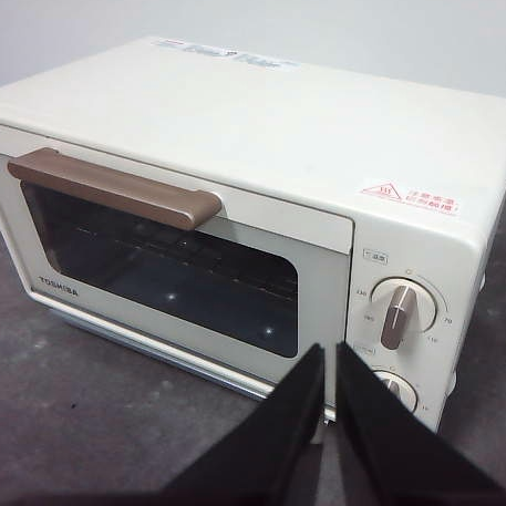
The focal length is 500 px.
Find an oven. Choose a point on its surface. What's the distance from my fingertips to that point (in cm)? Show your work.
Where the fingertips would meet: at (331, 358), depth: about 12.3 cm
Oven: at (254, 186), depth: about 27.0 cm
Ahead = object depth - fingertip depth = 27.0 - 12.3 = 14.7 cm
Right of the fingertips: about -4.1 cm
Down from the fingertips: about -5.8 cm
Straight-line distance = sqrt(ahead^2 + right^2 + down^2) = sqrt(14.7^2 + (-4.1)^2 + (-5.8)^2) = 16.3 cm
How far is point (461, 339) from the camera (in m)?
0.277
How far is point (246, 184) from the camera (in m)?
0.272
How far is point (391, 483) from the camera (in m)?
0.067
